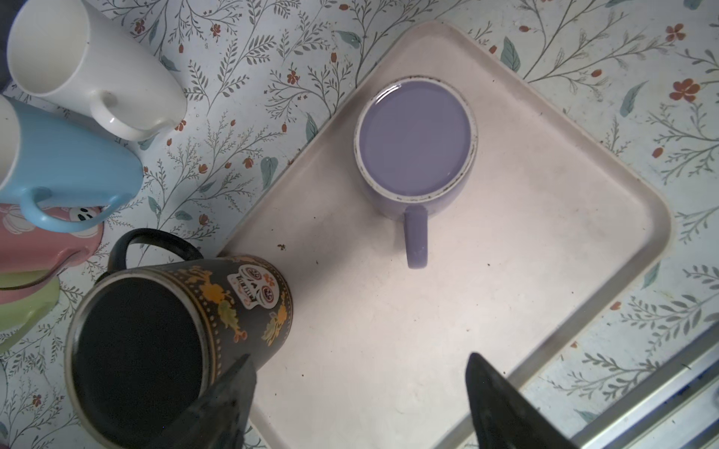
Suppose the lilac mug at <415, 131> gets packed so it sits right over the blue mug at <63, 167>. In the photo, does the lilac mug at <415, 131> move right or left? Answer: left
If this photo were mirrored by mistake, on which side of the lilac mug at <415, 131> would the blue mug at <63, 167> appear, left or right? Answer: right
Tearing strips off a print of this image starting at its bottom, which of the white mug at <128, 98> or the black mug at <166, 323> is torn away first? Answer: the black mug
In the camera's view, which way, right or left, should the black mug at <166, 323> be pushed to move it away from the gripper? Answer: left
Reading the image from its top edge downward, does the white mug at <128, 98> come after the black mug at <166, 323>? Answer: no
